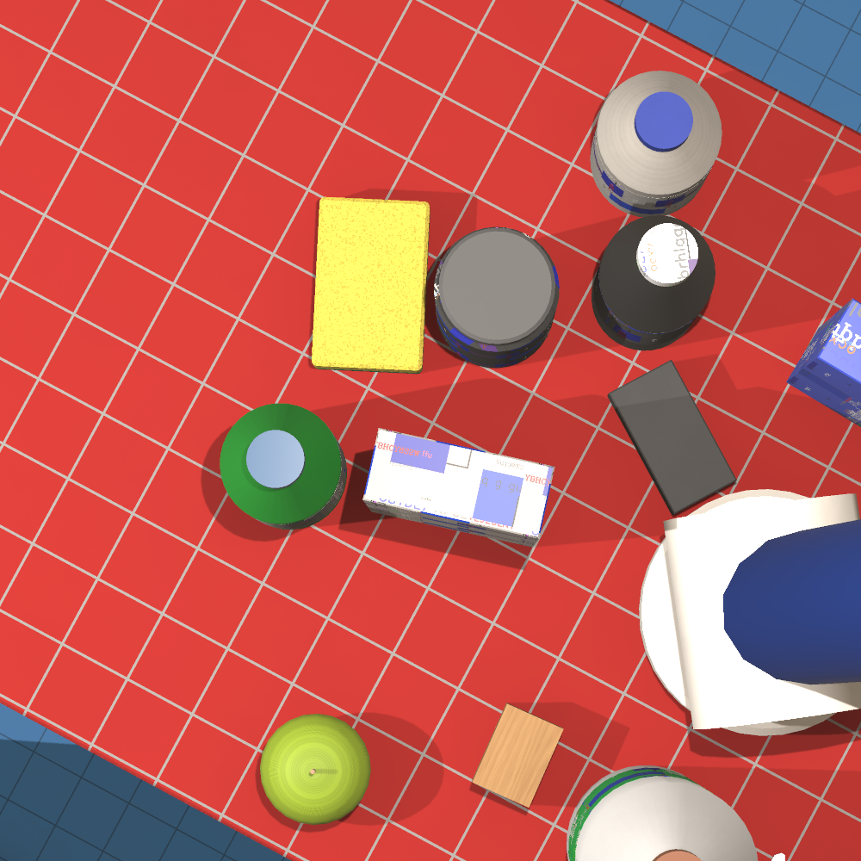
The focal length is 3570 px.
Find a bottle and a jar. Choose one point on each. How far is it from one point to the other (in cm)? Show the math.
Bottle: at (283, 467), depth: about 184.2 cm
Jar: at (496, 296), depth: about 186.1 cm
Offset in the image plane: about 14.1 cm
Depth offset = 186.1 - 184.2 = 1.9 cm
Distance = sqrt(offset in the image plane^2 + depth offset^2) = sqrt(14.1^2 + 1.9^2) = 14.2 cm
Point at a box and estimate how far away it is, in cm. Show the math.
Pixel: (457, 487)
Edges: (369, 468), (545, 507)
Size in the image = sqrt((545 - 369)^2 + (507 - 468)^2) = 180 px
True size: about 9.2 cm
Depth = focal length * true size / size in the image = 3570 * 9.2 / 180 = 182.5 cm
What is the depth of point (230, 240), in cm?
200.5
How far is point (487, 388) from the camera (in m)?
1.999
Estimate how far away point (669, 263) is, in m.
1.770
